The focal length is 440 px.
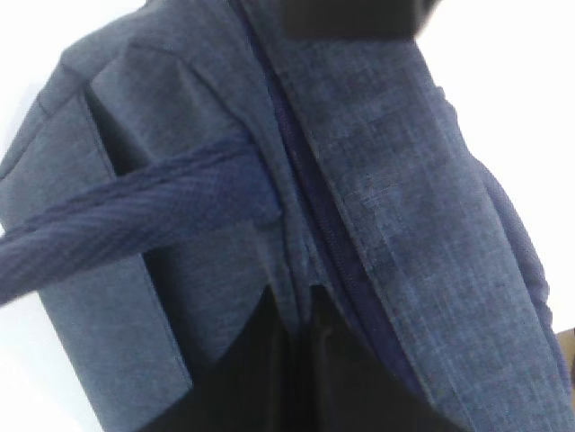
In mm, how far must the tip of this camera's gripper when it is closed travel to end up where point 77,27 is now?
230

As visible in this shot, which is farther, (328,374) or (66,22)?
(66,22)

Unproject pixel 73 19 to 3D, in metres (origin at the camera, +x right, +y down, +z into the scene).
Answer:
(-0.123, -0.105, 0.257)

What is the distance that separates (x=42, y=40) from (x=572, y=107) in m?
0.457

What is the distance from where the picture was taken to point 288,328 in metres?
0.095

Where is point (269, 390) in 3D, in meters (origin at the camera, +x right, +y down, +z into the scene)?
(-0.003, 0.031, 0.072)

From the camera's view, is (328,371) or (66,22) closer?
(328,371)

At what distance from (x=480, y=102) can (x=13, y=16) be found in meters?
0.343

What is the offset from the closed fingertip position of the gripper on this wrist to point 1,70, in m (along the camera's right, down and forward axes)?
(-0.155, -0.105, 0.118)

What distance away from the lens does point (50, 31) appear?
0.251 metres

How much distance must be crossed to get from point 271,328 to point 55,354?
19.1 cm

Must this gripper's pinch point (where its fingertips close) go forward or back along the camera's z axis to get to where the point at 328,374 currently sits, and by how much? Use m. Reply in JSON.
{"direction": "back", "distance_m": 0.044}

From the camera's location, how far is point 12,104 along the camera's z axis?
0.237m

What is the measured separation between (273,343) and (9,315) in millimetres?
197

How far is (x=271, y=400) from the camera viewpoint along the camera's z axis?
0.069 meters

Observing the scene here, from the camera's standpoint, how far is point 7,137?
235 mm

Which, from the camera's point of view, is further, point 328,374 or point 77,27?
point 77,27

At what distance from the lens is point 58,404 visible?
23.1cm

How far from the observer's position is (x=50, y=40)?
0.823 ft

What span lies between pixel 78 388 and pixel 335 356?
8.16 inches

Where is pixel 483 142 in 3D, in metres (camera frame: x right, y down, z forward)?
(0.167, -0.050, 0.379)

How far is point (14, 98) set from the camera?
23.8 centimetres

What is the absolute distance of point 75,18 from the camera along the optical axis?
257 mm

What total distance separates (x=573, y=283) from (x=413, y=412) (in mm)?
449
